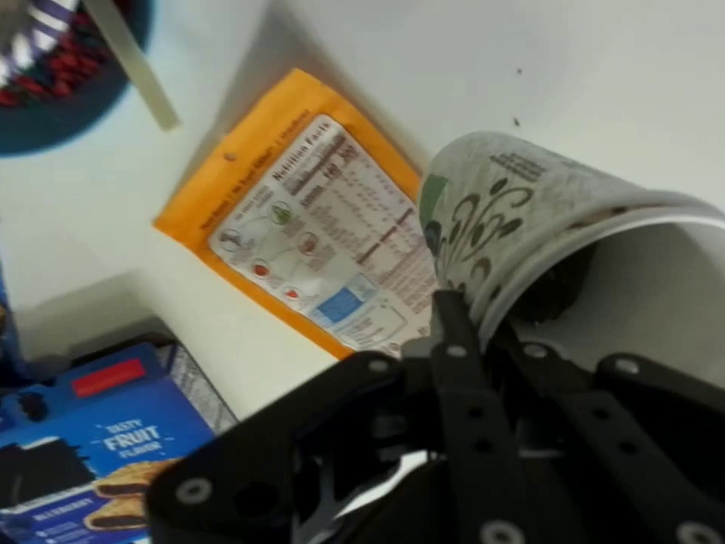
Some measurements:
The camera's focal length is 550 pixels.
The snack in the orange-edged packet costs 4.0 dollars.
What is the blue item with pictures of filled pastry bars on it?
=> A box of fruit-flavored snack bars
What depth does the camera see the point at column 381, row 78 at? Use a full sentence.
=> The point at column 381, row 78 sits 12.9 inches from the camera.
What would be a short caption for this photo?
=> Robot gripper holding a paper cup above snacks
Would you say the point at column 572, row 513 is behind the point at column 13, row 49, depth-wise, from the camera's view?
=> No
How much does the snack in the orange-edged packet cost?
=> It costs 4.0 dollars.
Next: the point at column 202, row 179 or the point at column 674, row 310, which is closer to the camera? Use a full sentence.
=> Comparing the point at column 202, row 179 and the point at column 674, row 310, the smaller distance from the camera belongs to the point at column 674, row 310.
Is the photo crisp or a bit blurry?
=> A bit blurry
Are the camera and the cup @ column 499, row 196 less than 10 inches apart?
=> Yes
